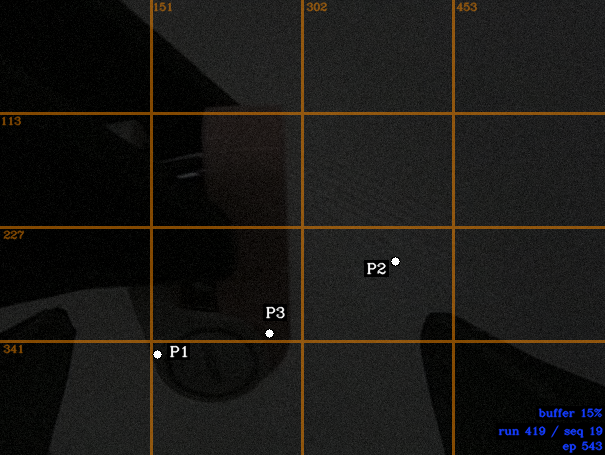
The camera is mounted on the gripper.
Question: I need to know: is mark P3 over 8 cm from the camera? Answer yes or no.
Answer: yes

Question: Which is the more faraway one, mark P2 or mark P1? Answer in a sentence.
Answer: Mark P2 is farther.

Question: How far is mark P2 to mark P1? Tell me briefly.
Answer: About 21.3 cm apart.

